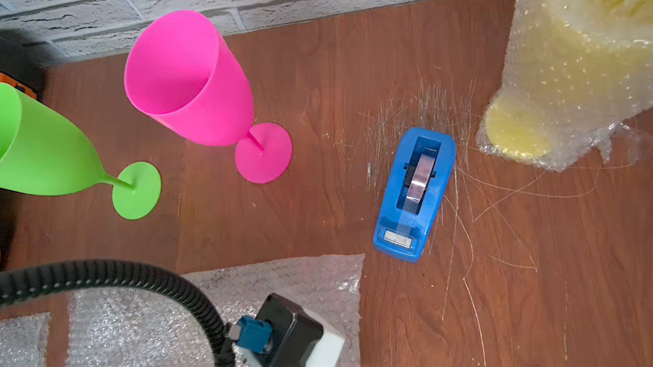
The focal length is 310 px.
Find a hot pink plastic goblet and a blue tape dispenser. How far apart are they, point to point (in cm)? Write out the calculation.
Hot pink plastic goblet: at (186, 79), depth ≈ 28.4 cm
Blue tape dispenser: at (425, 154), depth ≈ 30.5 cm
Gap across the image ≈ 23.1 cm
Depth gap = 30.5 − 28.4 = 2.1 cm
Distance = √(gap across the image² + depth gap²) = √(23.1² + 2.1²) = 23.2 cm
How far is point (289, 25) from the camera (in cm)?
41.9
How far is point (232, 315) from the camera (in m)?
0.35
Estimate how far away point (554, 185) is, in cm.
31.4
